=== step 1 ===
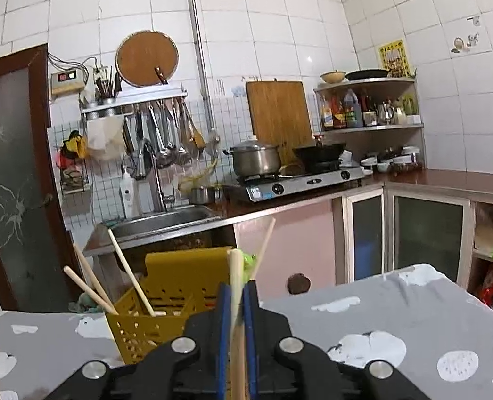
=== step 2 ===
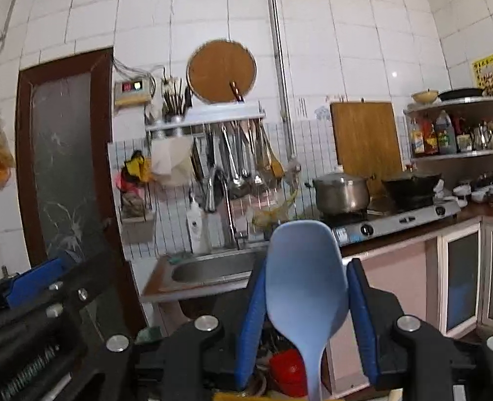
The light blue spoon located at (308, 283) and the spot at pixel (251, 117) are 1.41 m apart.
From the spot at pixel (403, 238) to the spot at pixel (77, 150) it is 1.62 m.
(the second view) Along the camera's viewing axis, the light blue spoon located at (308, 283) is 0.10 m out.
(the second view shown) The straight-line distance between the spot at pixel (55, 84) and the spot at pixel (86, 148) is 0.45 m.
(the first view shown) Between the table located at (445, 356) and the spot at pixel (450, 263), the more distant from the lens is the spot at pixel (450, 263).
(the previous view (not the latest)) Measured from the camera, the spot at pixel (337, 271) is 1.49 m away.
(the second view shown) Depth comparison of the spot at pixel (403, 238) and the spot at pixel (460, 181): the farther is the spot at pixel (460, 181).
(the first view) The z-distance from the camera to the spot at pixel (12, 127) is 1.23 m.
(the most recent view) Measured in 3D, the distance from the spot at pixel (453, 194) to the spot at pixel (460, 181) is 0.18 m.
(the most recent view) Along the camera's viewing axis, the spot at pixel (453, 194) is 1.60 m out.
